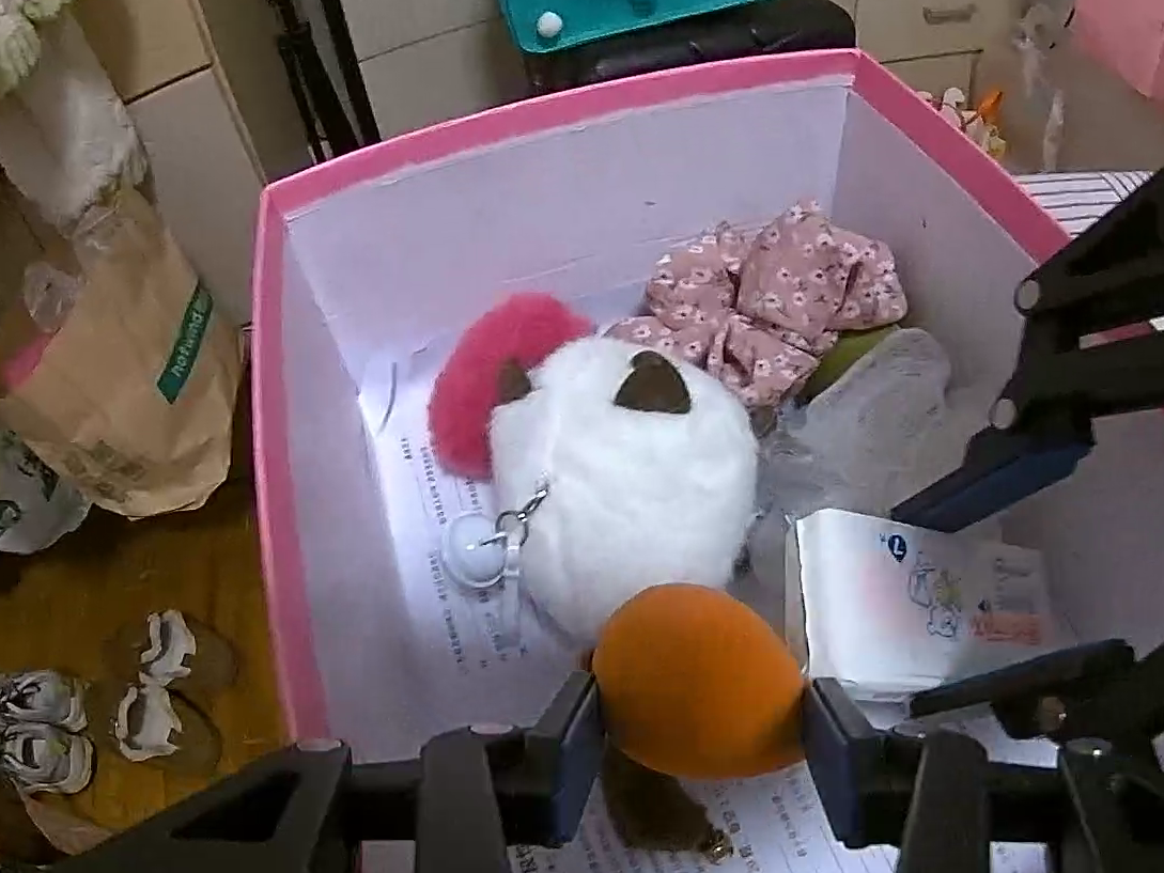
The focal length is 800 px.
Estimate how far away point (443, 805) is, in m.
0.083
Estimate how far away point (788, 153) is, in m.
0.257
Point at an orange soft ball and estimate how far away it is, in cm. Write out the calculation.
Pixel: (701, 690)
Endpoints: (598, 682), (804, 682)
Size in the image = 804 − 598 = 206 px
Real size ≈ 3.9 cm
Depth = focal length × real size ÷ size in the image = 800 × 3.9 ÷ 206 = 15.1 cm
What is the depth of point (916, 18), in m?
0.993
